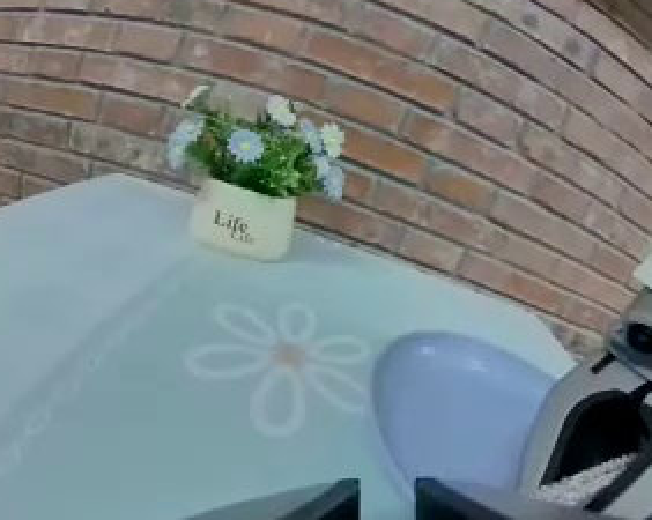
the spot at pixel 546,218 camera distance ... 54 cm
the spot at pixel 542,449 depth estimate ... 14 cm
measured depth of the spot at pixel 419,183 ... 54 cm
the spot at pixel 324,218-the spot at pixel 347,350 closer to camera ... the spot at pixel 347,350
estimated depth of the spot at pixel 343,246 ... 56 cm
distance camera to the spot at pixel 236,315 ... 30 cm
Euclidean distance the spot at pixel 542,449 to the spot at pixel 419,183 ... 46 cm
